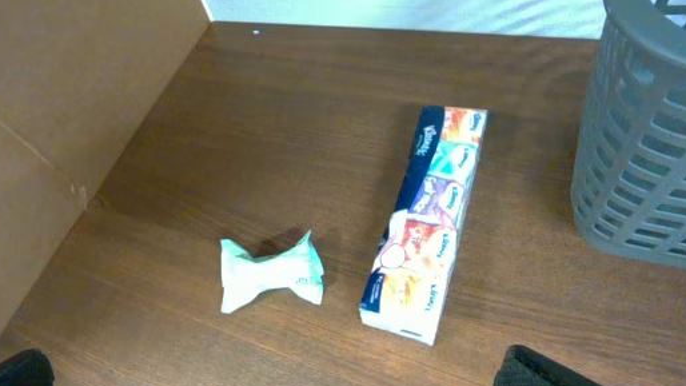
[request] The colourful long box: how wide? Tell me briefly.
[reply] To grasp the colourful long box, the gripper must open about 0.067 m.
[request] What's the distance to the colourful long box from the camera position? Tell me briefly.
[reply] From where the picture was taken, the colourful long box is about 0.405 m away.
